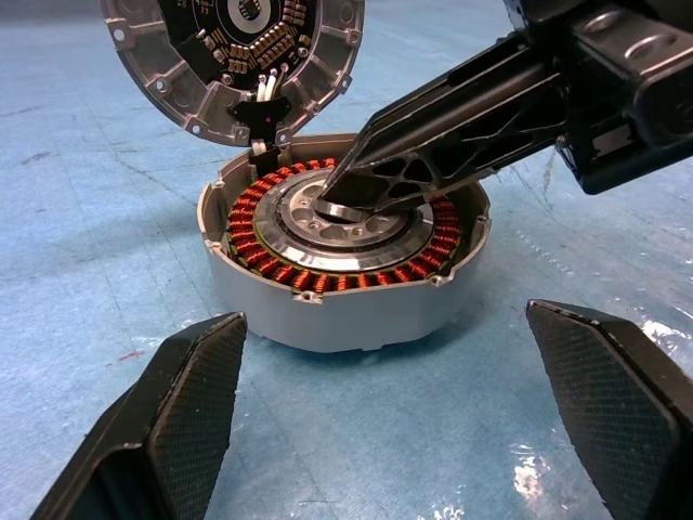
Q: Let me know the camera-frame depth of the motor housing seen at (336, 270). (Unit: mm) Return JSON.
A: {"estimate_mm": 124}
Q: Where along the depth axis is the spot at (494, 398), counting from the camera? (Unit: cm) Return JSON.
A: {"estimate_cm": 12.6}
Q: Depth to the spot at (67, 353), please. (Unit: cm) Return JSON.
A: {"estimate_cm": 12.9}
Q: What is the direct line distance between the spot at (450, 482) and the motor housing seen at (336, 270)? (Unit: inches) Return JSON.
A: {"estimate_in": 2.5}
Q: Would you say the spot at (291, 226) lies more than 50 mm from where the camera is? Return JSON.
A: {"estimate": true}
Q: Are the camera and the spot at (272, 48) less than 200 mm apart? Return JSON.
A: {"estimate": true}
